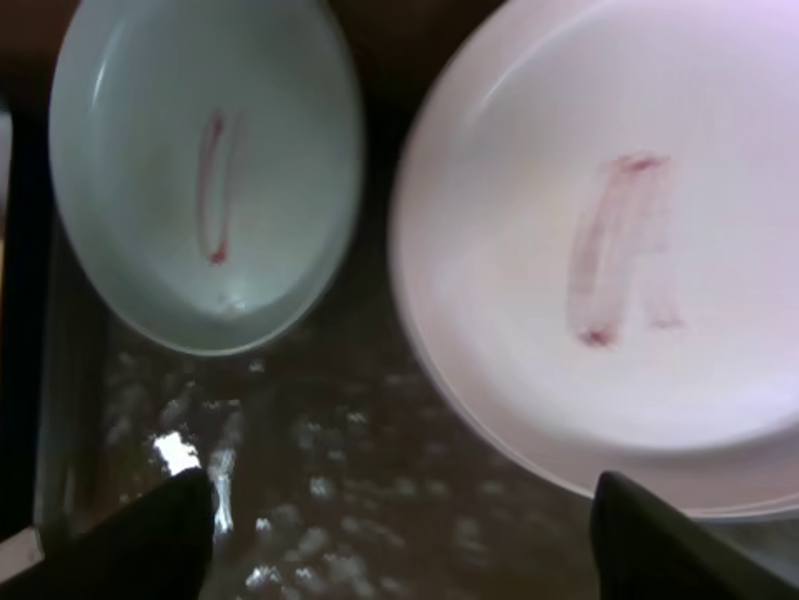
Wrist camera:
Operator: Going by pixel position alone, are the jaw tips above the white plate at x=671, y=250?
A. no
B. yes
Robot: A
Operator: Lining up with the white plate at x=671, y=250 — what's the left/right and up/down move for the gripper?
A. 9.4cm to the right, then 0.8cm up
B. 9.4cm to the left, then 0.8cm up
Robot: A
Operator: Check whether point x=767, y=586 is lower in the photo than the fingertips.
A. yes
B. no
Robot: A
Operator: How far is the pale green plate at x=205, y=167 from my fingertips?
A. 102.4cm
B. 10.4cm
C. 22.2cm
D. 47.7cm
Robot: C
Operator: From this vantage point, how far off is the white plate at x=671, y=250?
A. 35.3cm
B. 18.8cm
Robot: B
